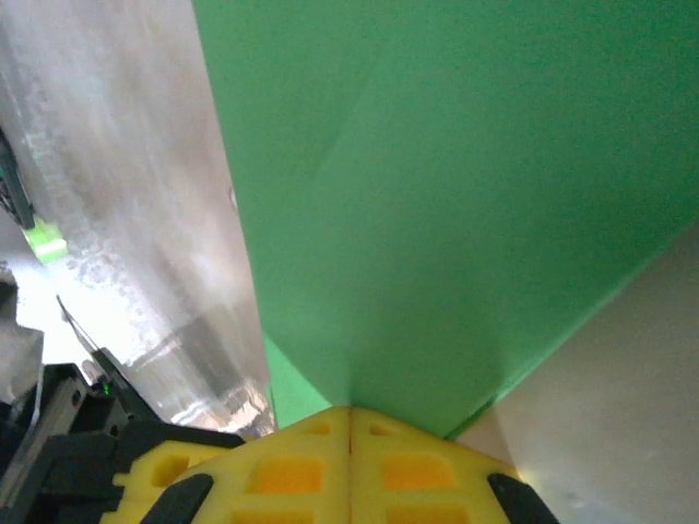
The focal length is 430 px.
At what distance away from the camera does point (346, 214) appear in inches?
2.67

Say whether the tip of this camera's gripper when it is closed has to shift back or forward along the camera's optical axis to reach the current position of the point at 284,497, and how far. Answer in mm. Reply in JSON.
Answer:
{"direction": "back", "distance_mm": 35}

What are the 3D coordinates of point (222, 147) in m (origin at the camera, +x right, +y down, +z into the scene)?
(-0.026, -0.025, 0.088)

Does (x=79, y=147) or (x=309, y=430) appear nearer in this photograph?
(x=309, y=430)

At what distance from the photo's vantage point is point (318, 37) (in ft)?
0.19

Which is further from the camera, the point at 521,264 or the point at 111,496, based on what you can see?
the point at 111,496

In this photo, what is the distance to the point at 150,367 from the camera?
0.927 feet

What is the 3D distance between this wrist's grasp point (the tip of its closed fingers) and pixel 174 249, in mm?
84

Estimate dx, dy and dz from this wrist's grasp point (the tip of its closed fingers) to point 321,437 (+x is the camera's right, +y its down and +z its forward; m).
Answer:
(-0.006, -0.005, -0.018)

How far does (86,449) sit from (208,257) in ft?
0.23

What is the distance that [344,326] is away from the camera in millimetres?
82

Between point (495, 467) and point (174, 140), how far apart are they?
9.7cm

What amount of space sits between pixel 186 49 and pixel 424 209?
0.06m

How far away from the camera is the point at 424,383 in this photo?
71 millimetres

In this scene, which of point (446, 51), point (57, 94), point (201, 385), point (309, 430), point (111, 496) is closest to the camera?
point (446, 51)

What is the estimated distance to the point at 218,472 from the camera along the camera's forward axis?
0.06 m

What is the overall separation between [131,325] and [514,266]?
0.27 metres

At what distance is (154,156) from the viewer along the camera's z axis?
11.8cm

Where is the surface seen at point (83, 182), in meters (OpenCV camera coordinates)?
(-0.123, -0.039, 0.196)

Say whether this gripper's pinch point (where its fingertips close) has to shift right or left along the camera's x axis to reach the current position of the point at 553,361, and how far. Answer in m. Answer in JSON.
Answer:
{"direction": "right", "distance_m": 0.024}

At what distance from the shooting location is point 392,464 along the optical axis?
0.230 ft

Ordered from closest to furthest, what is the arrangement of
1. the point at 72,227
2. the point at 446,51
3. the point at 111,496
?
1. the point at 446,51
2. the point at 111,496
3. the point at 72,227

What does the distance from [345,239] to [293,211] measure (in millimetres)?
13

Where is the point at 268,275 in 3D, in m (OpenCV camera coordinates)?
(-0.018, 0.002, 0.096)

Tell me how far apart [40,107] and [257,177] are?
176mm

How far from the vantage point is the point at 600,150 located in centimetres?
3.8
